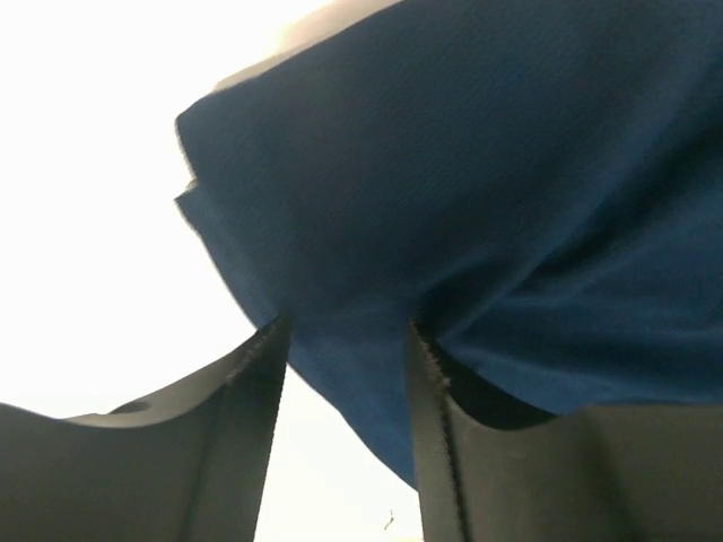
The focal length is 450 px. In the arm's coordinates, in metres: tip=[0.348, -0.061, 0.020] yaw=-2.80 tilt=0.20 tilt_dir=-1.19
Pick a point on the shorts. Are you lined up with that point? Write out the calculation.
Shorts: at (508, 169)
Spot straight below the gripper: (343, 319)
Offset right in the image: about 0.046 m
Offset up in the image: about 0.054 m
Image right, in the arm's axes = (cos(yaw), sin(yaw)) = (cos(-2.80), sin(-2.80)) = (-0.942, -0.335)
Image up, in the arm's axes = (-sin(yaw), cos(yaw)) = (0.335, -0.942)
Move = offset right * image right + offset up * image up = 0.046 * (-0.942, -0.335) + 0.054 * (0.335, -0.942) = (-0.025, -0.066) m
Goal = tip + move = (0.348, -0.061) + (-0.025, -0.066) = (0.323, -0.127) m
Distance to move = sqrt((-0.025)^2 + (-0.066)^2) = 0.071 m
Lined up (within 0.02 m)? 0.071 >= 0.02, so no
